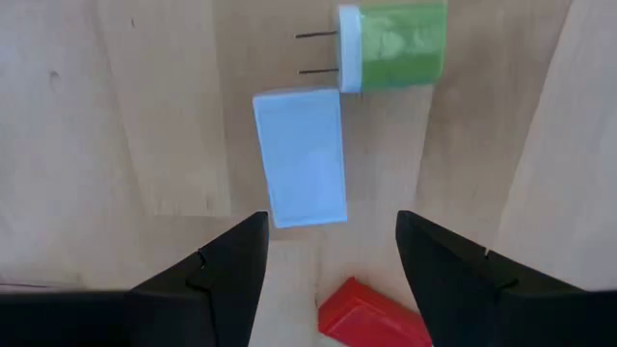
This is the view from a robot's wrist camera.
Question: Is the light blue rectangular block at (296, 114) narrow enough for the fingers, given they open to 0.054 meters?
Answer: yes

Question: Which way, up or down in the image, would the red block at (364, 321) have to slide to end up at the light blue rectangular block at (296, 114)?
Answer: up

